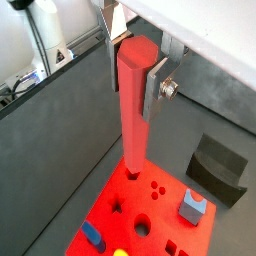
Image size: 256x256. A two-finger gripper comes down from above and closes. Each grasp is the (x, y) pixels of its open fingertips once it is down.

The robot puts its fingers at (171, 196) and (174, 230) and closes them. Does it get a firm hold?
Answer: No

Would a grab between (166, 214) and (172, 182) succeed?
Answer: No

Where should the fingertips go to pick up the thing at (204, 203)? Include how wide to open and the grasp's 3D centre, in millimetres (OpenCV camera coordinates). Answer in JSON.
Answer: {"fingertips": [[187, 229], [195, 193]], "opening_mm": 62, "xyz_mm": [136, 125, 317]}

